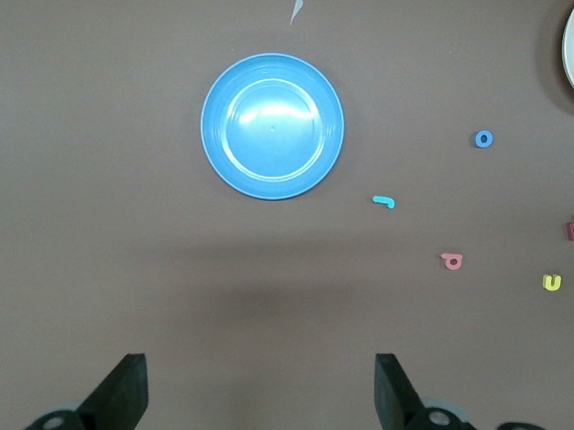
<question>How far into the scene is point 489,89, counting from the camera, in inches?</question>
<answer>21.8in</answer>
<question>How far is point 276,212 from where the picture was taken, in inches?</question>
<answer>22.5in</answer>
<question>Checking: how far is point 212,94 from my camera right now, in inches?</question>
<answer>20.7in</answer>
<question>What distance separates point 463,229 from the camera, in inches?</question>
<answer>23.0in</answer>
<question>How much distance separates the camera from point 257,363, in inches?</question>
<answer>23.8in</answer>
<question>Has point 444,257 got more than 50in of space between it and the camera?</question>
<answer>no</answer>
